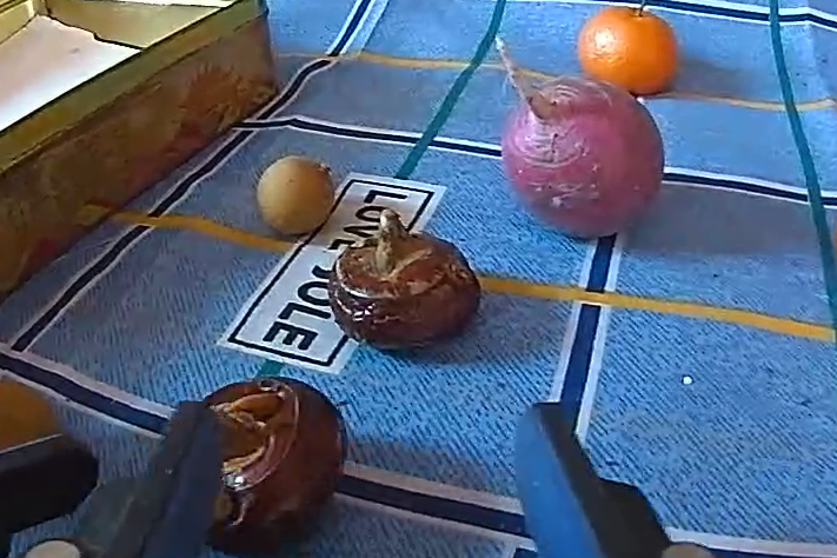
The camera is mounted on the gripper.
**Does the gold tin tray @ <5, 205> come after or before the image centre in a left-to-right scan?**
before

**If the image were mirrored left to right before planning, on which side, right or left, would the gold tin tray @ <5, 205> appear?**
right

